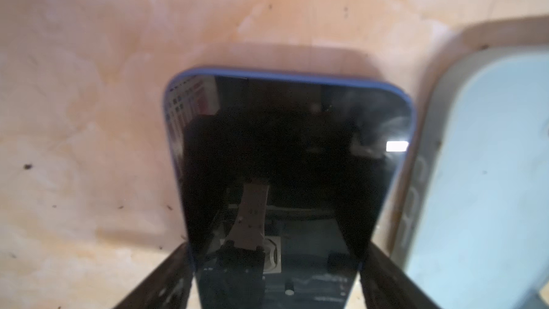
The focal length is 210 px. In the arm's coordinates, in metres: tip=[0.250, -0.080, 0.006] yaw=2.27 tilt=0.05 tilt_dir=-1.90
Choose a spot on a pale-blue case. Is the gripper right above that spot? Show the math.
Pale-blue case: pixel (487, 193)
Going straight down, the gripper lands at: (275, 255)
Error right in the picture: about 0.082 m
Error up in the picture: about 0.033 m
Picture right, in the arm's axes = (cos(yaw), sin(yaw)) = (cos(2.27), sin(2.27)) = (-0.644, 0.765)
Picture up, in the arm's axes = (-sin(yaw), cos(yaw)) = (-0.765, -0.644)
Move = error right * picture right + error up * picture up = 0.082 * (-0.644, 0.765) + 0.033 * (-0.765, -0.644) = (-0.078, 0.041) m
Goal = tip + move = (0.250, -0.080) + (-0.078, 0.041) = (0.172, -0.039) m
Distance to move = sqrt((-0.078)^2 + 0.041^2) = 0.088 m
Lined up (within 0.02 m)? 0.088 >= 0.02, so no
